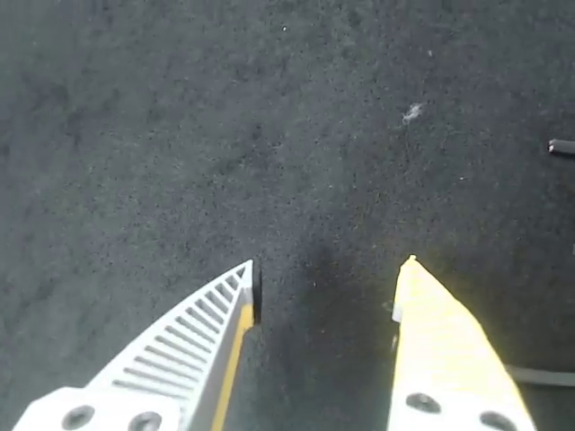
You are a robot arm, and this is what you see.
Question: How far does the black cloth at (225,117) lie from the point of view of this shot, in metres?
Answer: 0.162

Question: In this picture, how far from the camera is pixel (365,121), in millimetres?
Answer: 156

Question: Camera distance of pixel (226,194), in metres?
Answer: 0.159

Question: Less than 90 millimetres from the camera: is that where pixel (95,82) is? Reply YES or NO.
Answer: NO

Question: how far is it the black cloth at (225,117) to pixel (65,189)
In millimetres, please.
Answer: 72

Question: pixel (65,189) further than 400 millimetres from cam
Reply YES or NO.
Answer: NO

